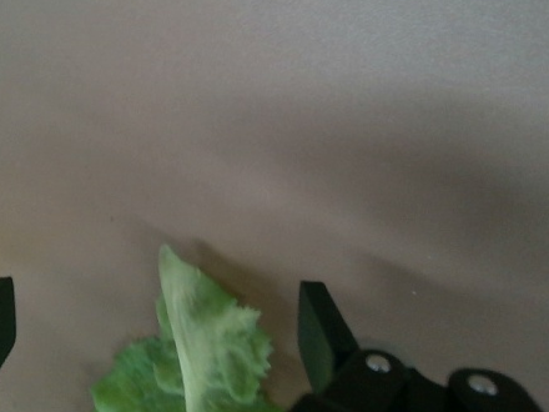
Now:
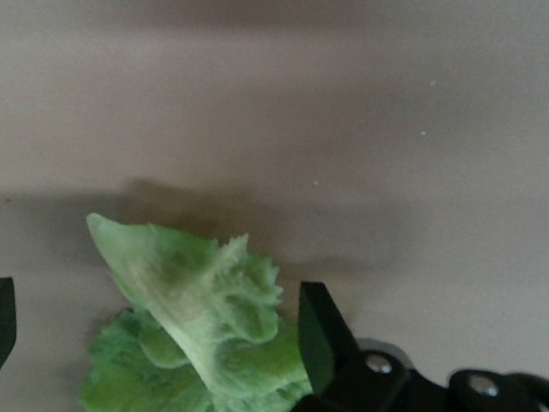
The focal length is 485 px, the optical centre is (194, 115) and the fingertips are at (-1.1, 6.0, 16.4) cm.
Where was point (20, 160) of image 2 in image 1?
[133, 194]
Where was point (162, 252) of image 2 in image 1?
[197, 292]
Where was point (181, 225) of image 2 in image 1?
[217, 281]
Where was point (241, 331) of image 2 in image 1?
[229, 385]
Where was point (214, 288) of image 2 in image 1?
[221, 340]
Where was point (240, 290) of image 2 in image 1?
[239, 350]
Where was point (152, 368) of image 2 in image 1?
[153, 390]
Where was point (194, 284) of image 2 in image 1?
[209, 326]
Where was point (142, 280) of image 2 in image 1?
[177, 305]
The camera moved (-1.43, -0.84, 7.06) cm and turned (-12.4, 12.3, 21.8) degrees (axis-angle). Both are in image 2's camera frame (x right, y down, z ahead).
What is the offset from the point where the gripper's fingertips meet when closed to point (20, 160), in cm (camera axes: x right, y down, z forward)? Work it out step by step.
Same point in image 1: (133, 194)
Lens distortion: small
With the camera's turn undone = (133, 194) rotated by (12.4, -12.3, -21.8) degrees = (42, 129)
Shift in y = 129 - 160 = -31 px
Pixels from centre = 129 - 115 = 14 px
Depth = (focal length * move down - pixels from centre * move ahead) / shift = (485 * (-0.84) - 14 * 7.06) / (-31) = (-407.4 - 98.84) / (-31) = -506.24 / (-31) = 16.3 cm
Right of the camera = (x - centre x) * depth / focal length = (20 - 194) * 16.3 / 485 = -5.8 cm
Down from the camera = (y - centre y) * depth / focal length = (160 - 115) * 16.3 / 485 = 1.5 cm
From the fingertips = (right, down, depth) - fingertips = (-5.8, 1.5, 16.3) - (-1.1, 6.0, 16.4) = (-4.7, -4.5, -0.1) cm
Between the fingers? no
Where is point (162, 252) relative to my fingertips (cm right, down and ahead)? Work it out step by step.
Same point in image 1: (197, 292)
Lens distortion: small
With the camera's turn undone = (197, 292) rotated by (12.4, -12.3, -21.8) degrees = (140, 189)
Shift in y = 189 - 252 = -63 px
Pixels from centre = 189 - 115 = 74 px
Depth = (focal length * move down - pixels from centre * move ahead) / shift = (485 * (-0.84) - 74 * 7.06) / (-63) = (-407.4 - 522.44) / (-63) = -929.84 / (-63) = 14.8 cm
Right of the camera = (x - centre x) * depth / focal length = (162 - 194) * 14.8 / 485 = -1.0 cm
Down from the camera = (y - centre y) * depth / focal length = (252 - 115) * 14.8 / 485 = 4.2 cm
From the fingertips = (right, down, depth) - fingertips = (-1.0, 4.2, 14.8) - (-1.1, 6.0, 16.4) = (0.1, -1.8, -1.6) cm
Between the fingers? no
